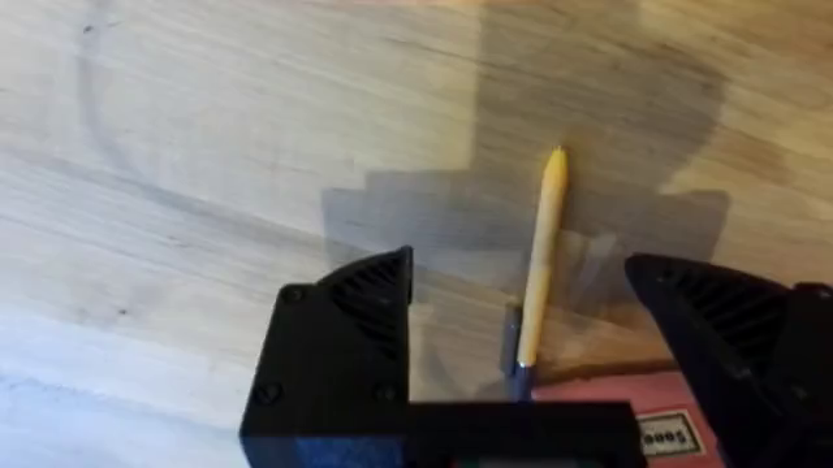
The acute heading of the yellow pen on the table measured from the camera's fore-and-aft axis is 2 degrees.
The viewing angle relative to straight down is 22 degrees.
